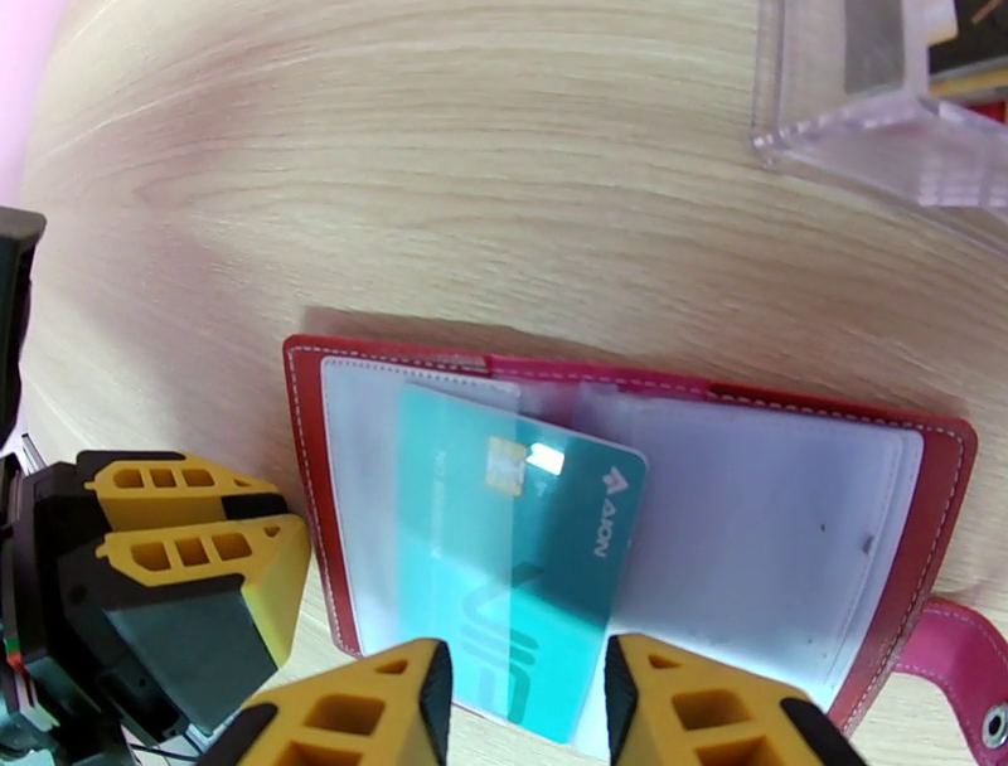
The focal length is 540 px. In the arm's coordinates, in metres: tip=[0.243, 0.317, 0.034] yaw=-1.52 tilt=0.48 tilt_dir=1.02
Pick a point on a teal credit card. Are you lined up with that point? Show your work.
Teal credit card: pixel (517, 554)
Spot straight below the gripper: (563, 614)
Error right in the picture ≈ -0.010 m
Error up in the picture ≈ 0.013 m
Picture right, in the arm's axes = (cos(yaw), sin(yaw)) = (cos(-1.52), sin(-1.52)) = (0.051, -0.999)
Picture up, in the arm's axes = (-sin(yaw), cos(yaw)) = (0.999, 0.051)
Move = error right × picture right + error up × picture up = -0.010 × (0.051, -0.999) + 0.013 × (0.999, 0.051) = (0.012, 0.011) m
Target = tip + move = (0.243, 0.317) + (0.012, 0.011) = (0.255, 0.328) m
Distance to move = √(0.012² + 0.011²) = 0.016 m
Lined up (within 0.02 m)? 0.016 < 0.02, so yes
